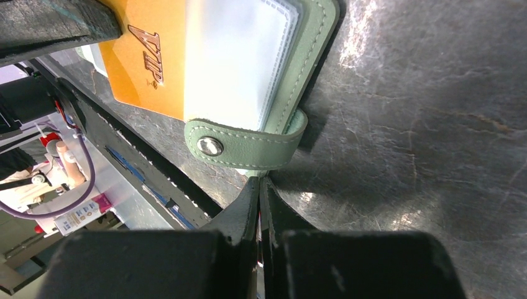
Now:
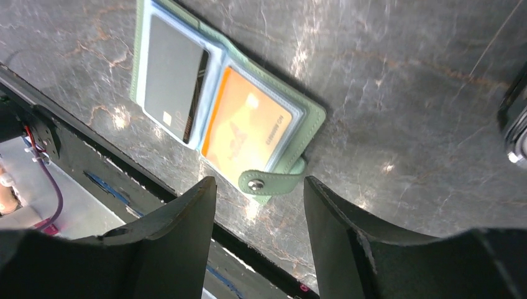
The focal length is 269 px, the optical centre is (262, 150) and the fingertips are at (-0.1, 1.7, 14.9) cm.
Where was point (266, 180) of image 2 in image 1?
[226, 140]
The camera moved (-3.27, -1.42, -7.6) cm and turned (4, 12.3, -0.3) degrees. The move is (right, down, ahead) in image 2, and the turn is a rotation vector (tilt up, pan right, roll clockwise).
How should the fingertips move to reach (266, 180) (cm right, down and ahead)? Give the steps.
Same point in image 1: (226, 140)
Lens distortion: small
Without the rotation = (226, 140) rotated by (-4, -12.3, 0.3) degrees = (165, 158)
Shift in x = 165 - 266 = -101 px
Pixels from centre = 165 - 262 = -97 px
Depth = (focal length * move right - pixels from centre * move ahead) / shift = (269 * (-3.27) - (-97) * (-7.6)) / (-101) = (-879.63 - 737.2) / (-101) = -1616.83 / (-101) = 16.0 cm
Right of the camera = (x - centre x) * depth / focal length = (266 - 262) * 16.0 / 269 = 0.2 cm
Down from the camera = (y - centre y) * depth / focal length = (180 - 150) * 16.0 / 269 = 1.8 cm
Offset = (right, down, depth) - fingertips = (0.2, 1.8, 16.0) - (-0.1, 1.7, 14.9) = (0.3, 0.1, 1.1) cm
Would the fingertips close on that exact spot? maybe
